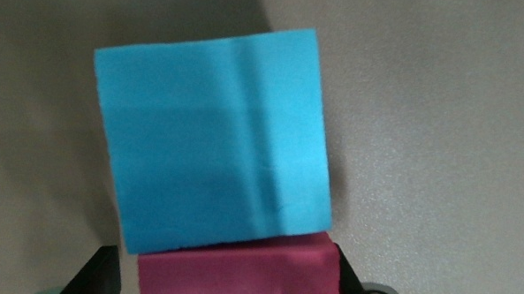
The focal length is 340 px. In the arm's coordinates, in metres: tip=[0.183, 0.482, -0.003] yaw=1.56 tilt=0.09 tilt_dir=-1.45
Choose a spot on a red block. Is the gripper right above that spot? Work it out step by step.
Red block: at (240, 288)
Spot straight below the gripper: (221, 248)
Gap right in the image ≈ 0.015 m
Gap up in the image ≈ 0.018 m, ignoring height (the point only appears below the landing spot because of the viewpoint)
Image right, in the arm's axes = (cos(yaw), sin(yaw)) = (cos(1.56), sin(1.56)) = (0.011, 1.000)
Image up, in the arm's axes = (-sin(yaw), cos(yaw)) = (-1.000, 0.011)
Move = gap right · image right + gap up · image up = 0.015 · (0.011, 1.000) + 0.018 · (-1.000, 0.011) = (-0.018, 0.015) m
New position = tip + move = (0.183, 0.482) + (-0.018, 0.015) = (0.165, 0.497) m
Length of the move = √((-0.018)² + 0.015²) = 0.023 m
Lined up (within 0.02 m)? 0.023 ≥ 0.02, so no
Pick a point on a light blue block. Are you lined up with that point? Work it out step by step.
Light blue block: at (215, 147)
Spot straight below the gripper: (221, 248)
Gap right in the image ≈ 0.008 m
Gap up in the image ≈ 0.062 m
Image right, in the arm's axes = (cos(yaw), sin(yaw)) = (cos(1.56), sin(1.56)) = (0.011, 1.000)
Image up, in the arm's axes = (-sin(yaw), cos(yaw)) = (-1.000, 0.011)
Move = gap right · image right + gap up · image up = 0.008 · (0.011, 1.000) + 0.062 · (-1.000, 0.011) = (-0.062, 0.009) m
New position = tip + move = (0.183, 0.482) + (-0.062, 0.009) = (0.121, 0.491) m
Length of the move = √((-0.062)² + 0.009²) = 0.063 m
Lined up (within 0.02 m)? 0.063 ≥ 0.02, so no
